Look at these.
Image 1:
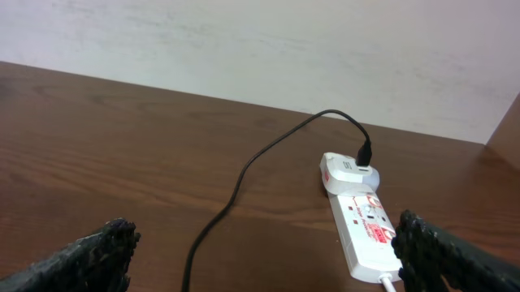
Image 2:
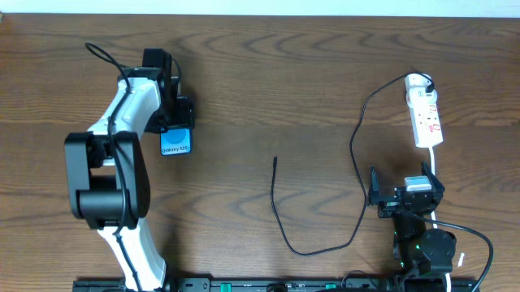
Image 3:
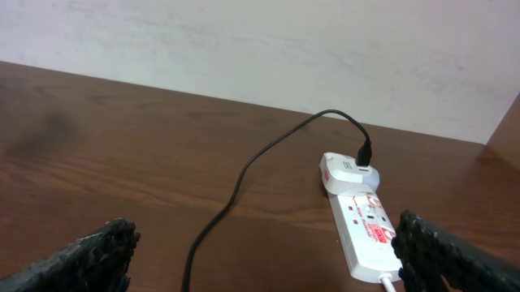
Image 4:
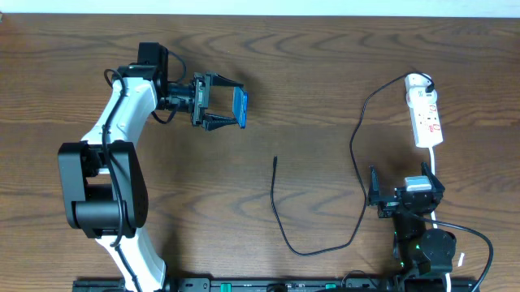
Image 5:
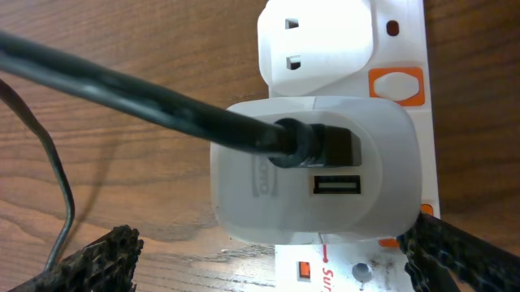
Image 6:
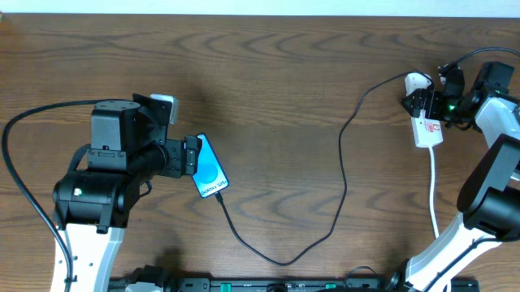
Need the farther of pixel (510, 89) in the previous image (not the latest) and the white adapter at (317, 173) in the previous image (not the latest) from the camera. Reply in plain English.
Comparing how far pixel (510, 89) in the previous image (not the latest) and the white adapter at (317, 173) in the previous image (not the latest) are from the camera, the farther is pixel (510, 89) in the previous image (not the latest).
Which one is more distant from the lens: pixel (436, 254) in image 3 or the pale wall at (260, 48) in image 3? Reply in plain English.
For pixel (436, 254) in image 3 versus the pale wall at (260, 48) in image 3, the deeper object is the pale wall at (260, 48) in image 3.
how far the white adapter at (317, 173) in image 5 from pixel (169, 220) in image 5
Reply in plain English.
The distance separating the white adapter at (317, 173) in image 5 and pixel (169, 220) in image 5 is roughly 4.8 in.
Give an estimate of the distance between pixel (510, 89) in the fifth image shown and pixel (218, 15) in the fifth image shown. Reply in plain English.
The estimated distance from pixel (218, 15) in the fifth image shown to pixel (510, 89) in the fifth image shown is 6.0 in.
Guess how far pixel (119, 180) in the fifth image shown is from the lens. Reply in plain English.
From where the picture was taken, pixel (119, 180) in the fifth image shown is about 7.2 in away.
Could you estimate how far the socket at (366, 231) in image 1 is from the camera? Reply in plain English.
From where the picture was taken, the socket at (366, 231) in image 1 is about 11.7 in away.
